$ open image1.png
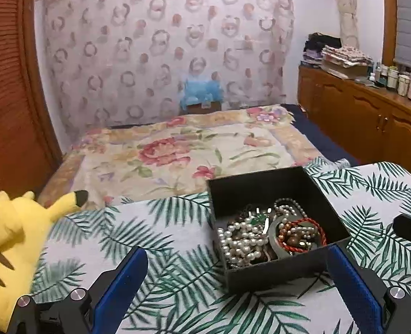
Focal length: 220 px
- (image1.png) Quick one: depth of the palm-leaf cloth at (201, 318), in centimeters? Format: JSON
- {"value_cm": 18.5}
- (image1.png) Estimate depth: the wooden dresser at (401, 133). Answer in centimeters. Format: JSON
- {"value_cm": 93.2}
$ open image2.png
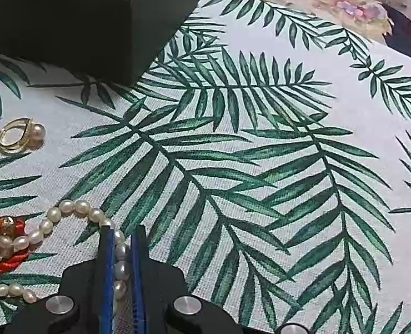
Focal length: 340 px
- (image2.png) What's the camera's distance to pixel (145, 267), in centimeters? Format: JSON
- {"value_cm": 9.7}
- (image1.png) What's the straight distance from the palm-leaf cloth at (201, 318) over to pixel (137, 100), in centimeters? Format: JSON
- {"value_cm": 202.1}
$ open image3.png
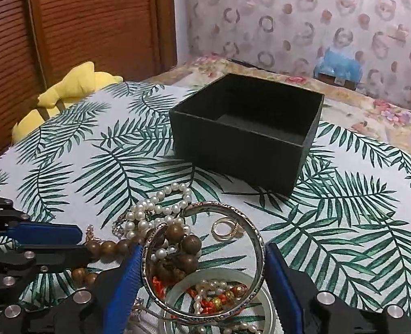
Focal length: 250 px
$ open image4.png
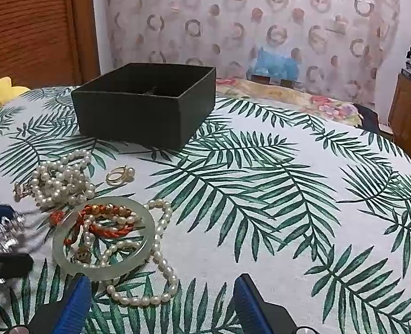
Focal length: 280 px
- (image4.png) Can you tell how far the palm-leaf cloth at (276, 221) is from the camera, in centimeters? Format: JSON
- {"value_cm": 20.0}
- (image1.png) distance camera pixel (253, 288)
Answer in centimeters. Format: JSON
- {"value_cm": 19.8}
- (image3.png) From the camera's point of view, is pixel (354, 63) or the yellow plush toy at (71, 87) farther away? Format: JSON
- {"value": "pixel (354, 63)"}
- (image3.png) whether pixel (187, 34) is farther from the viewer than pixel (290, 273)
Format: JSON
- {"value": true}
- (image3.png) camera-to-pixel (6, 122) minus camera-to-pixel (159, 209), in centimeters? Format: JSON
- {"value_cm": 51.7}
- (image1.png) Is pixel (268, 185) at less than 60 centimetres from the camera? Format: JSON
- {"value": true}
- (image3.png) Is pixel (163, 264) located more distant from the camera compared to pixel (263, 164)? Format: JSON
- {"value": false}
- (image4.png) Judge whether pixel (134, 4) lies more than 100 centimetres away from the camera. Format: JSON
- {"value": true}
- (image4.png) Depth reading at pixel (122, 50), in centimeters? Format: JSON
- {"value_cm": 223.5}
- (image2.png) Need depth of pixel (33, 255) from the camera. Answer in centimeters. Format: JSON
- {"value_cm": 11.7}
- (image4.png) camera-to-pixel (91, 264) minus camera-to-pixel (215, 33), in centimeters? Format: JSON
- {"value_cm": -183.5}
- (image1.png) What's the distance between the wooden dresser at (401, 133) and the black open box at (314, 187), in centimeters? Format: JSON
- {"value_cm": 124.4}
